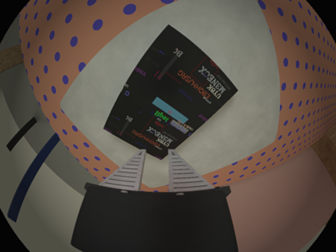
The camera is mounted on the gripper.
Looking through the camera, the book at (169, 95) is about 6 inches away.
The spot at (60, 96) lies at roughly 6 inches from the camera.
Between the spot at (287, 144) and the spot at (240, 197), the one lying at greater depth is the spot at (240, 197).
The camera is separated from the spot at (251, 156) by 10 inches.
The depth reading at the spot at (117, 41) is 5 inches.
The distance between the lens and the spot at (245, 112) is 7 inches.
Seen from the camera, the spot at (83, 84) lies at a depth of 6 inches.
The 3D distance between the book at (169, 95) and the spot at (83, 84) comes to 6 inches.
